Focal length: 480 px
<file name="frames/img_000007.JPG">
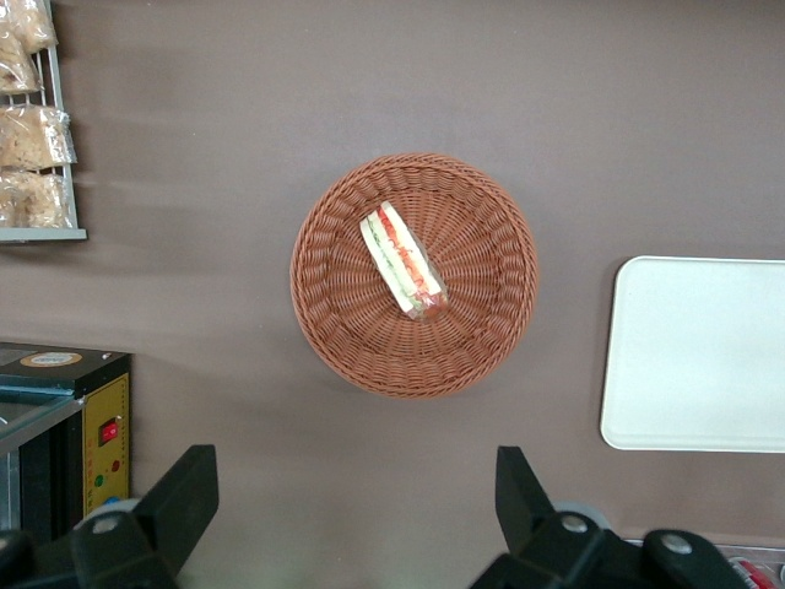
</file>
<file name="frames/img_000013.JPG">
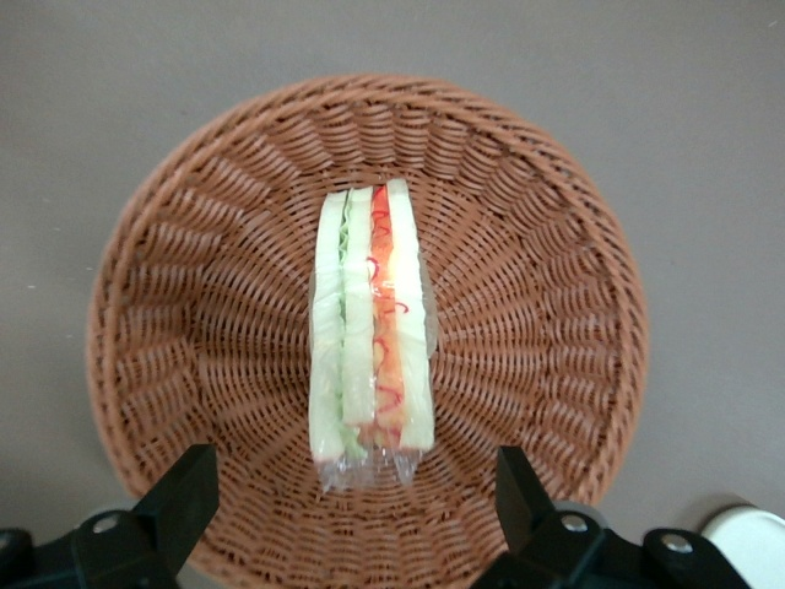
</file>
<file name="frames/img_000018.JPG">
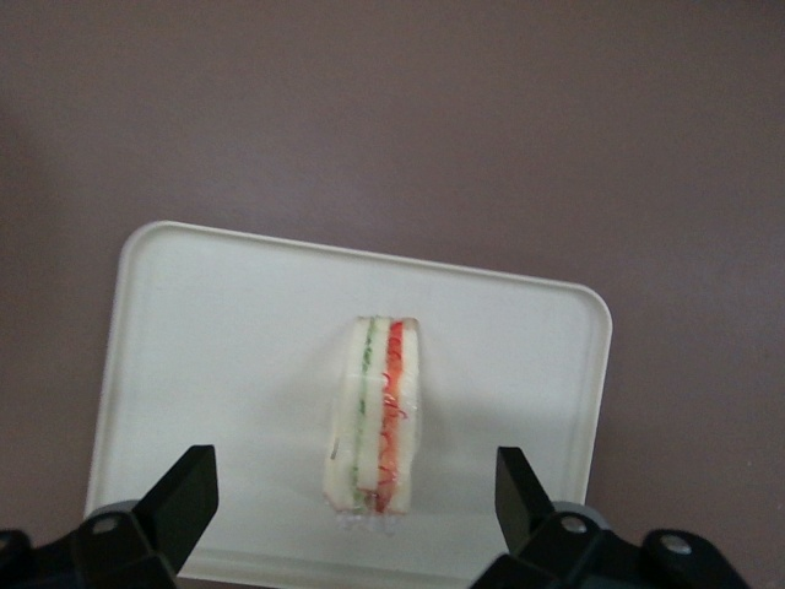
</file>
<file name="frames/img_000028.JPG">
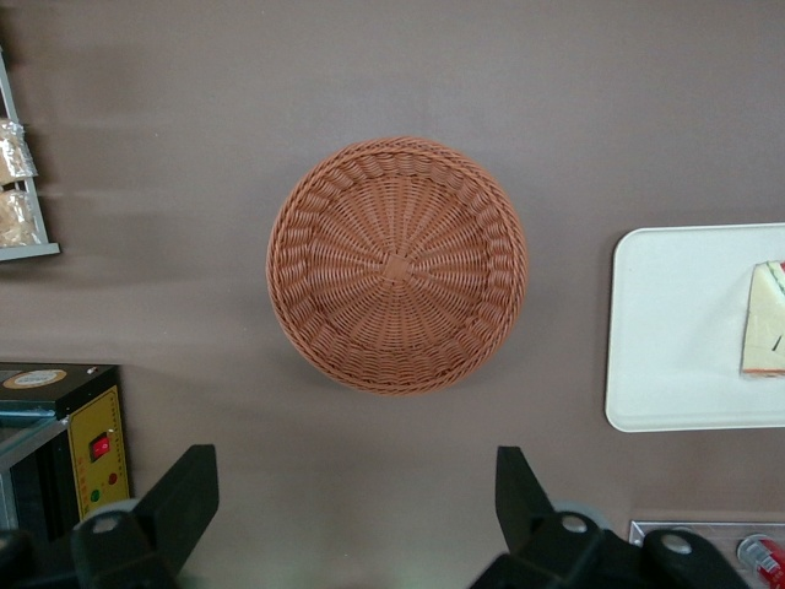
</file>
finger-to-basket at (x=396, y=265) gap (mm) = 427
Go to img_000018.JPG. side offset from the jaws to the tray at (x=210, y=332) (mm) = left by 129
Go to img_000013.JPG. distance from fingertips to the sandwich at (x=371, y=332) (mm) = 48
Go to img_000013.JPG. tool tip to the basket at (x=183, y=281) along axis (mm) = 116
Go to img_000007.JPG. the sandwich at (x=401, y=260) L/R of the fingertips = right
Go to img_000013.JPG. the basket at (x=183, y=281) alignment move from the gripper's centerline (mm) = left by 108 and up by 45
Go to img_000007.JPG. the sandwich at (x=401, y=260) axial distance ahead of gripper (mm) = 364
